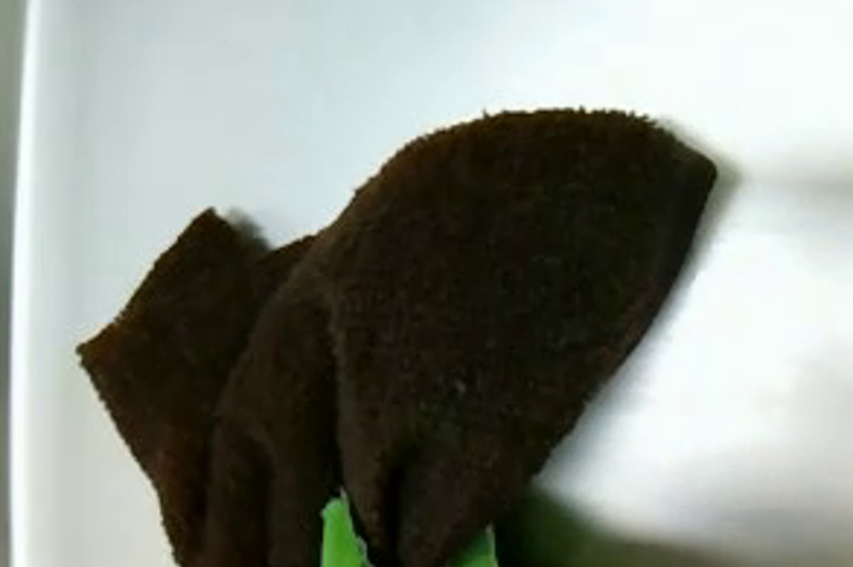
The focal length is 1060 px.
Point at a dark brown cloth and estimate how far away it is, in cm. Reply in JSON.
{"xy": [406, 359], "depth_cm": 13.7}
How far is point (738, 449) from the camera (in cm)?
16.0
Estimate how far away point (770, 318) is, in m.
0.16
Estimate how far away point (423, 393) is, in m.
0.14
